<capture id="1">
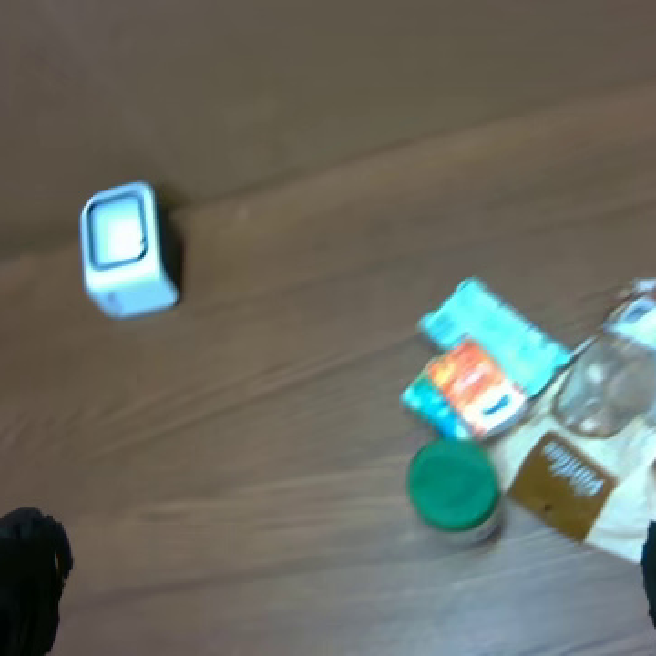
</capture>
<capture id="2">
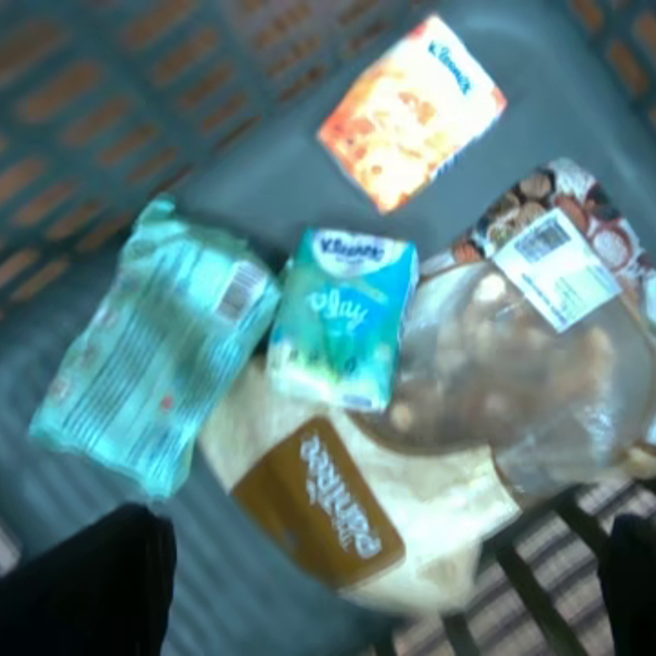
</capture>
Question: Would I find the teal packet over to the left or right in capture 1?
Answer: Right.

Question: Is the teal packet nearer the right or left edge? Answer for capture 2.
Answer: Left.

